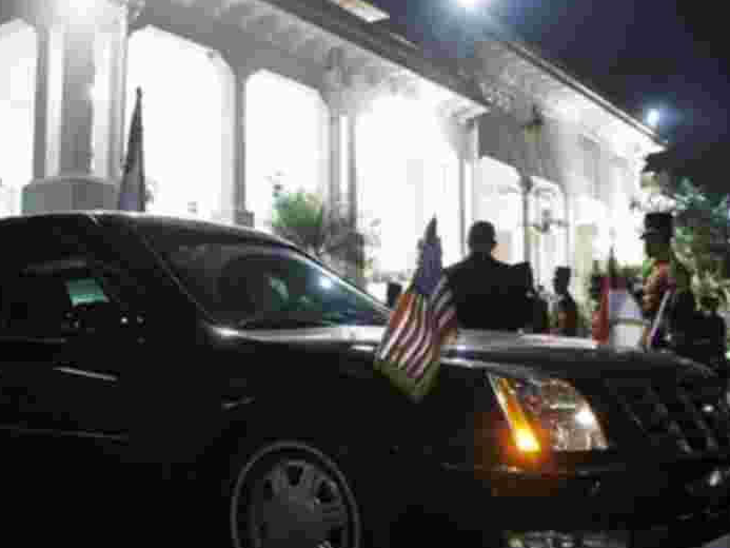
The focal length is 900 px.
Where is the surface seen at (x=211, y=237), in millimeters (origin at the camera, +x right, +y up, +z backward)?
(-697, 164, -4108)

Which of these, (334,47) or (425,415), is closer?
(425,415)

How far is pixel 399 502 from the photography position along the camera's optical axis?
2.86 meters

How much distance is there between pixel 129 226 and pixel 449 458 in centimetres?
174

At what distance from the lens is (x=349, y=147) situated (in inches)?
694

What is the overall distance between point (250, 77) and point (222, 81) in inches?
23.8

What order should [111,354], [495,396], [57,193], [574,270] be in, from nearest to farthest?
[495,396], [111,354], [57,193], [574,270]

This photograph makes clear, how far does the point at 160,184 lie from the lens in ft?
56.7

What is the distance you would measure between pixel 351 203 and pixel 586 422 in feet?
47.3

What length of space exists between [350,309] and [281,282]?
0.35 m

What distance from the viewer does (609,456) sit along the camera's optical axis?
2832mm

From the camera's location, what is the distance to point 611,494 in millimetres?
2772

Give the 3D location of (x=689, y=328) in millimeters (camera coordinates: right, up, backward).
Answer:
(2239, -375, -6156)

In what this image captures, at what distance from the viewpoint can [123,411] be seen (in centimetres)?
337

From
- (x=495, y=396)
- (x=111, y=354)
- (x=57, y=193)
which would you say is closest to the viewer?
(x=495, y=396)

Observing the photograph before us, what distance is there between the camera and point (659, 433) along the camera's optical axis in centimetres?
299

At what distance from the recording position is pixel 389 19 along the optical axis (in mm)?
22302

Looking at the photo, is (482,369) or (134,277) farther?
(134,277)

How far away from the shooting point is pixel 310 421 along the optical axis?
3.05m

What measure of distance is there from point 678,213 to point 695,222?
1078mm

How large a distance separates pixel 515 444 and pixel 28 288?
222 centimetres

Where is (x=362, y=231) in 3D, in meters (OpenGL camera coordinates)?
(-0.04, 0.80, -16.98)
